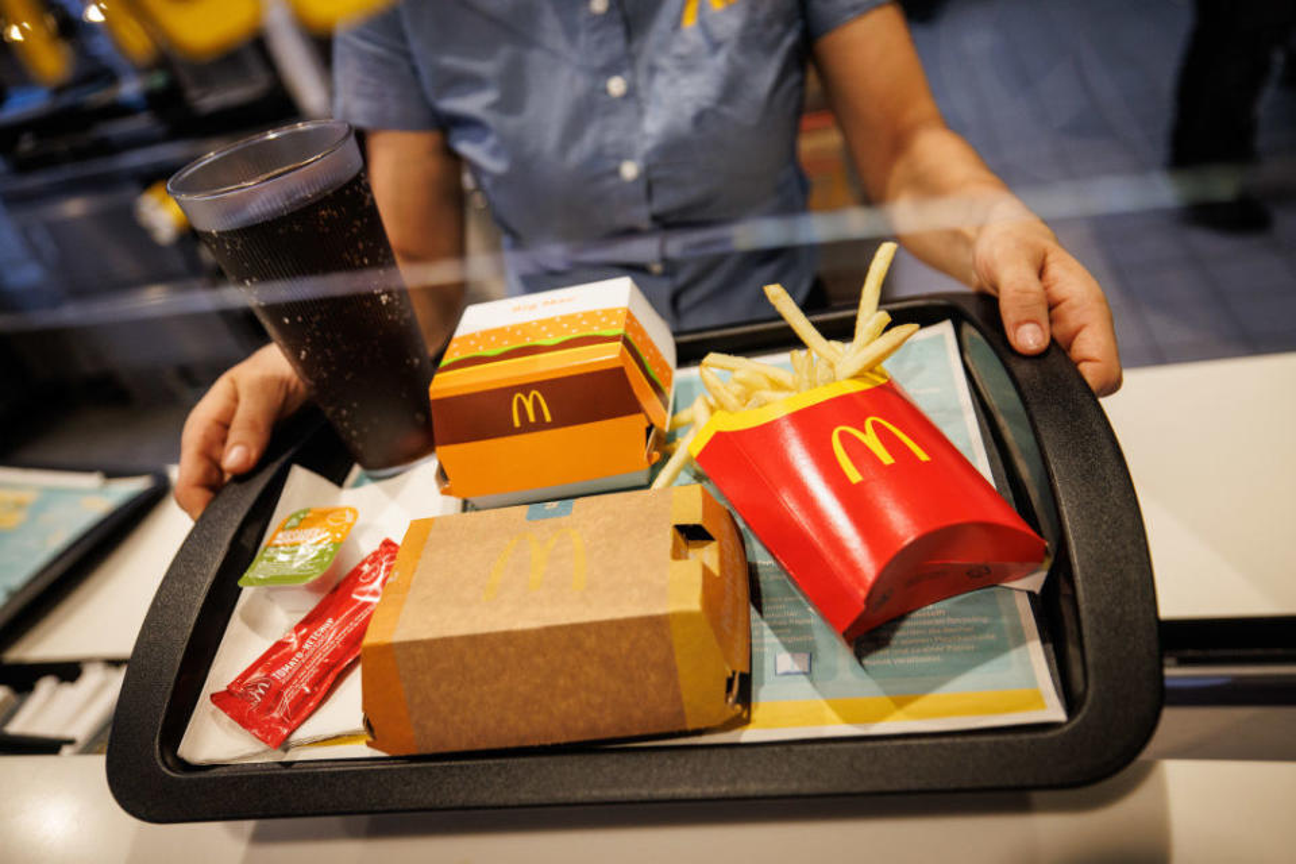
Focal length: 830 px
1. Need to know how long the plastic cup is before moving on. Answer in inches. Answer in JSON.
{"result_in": 6.6}
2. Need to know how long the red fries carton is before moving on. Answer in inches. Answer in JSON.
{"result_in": 5.3}
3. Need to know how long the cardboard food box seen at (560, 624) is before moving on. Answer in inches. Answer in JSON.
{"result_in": 5.6}
